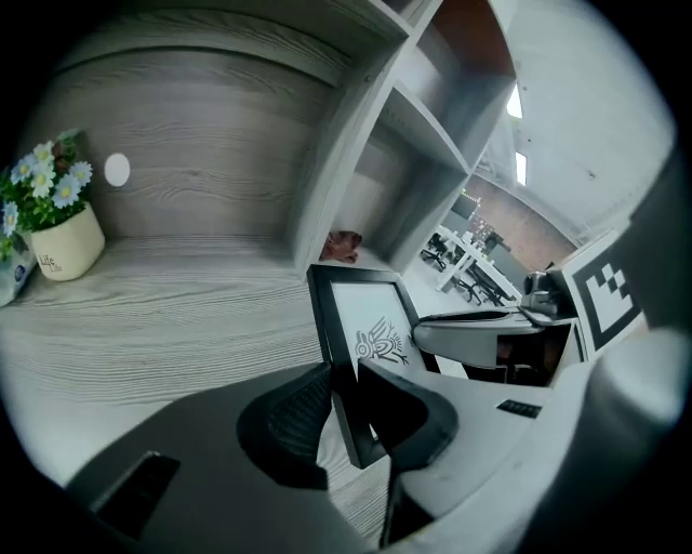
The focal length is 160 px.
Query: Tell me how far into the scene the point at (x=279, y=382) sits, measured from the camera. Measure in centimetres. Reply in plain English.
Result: In camera coordinates, the point at (x=279, y=382) has a depth of 6.6 cm.
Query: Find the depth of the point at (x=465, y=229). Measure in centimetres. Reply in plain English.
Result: From where the picture was taken, the point at (x=465, y=229) is about 191.6 cm away.
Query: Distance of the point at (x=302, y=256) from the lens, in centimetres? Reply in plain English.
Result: In camera coordinates, the point at (x=302, y=256) has a depth of 23.8 cm.
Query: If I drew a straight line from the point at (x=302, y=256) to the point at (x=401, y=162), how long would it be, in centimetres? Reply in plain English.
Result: Going straight from the point at (x=302, y=256) to the point at (x=401, y=162) covers 31.0 cm.
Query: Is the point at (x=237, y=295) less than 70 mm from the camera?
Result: No.
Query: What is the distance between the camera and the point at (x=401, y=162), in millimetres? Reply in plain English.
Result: Looking through the camera, the point at (x=401, y=162) is about 316 mm away.
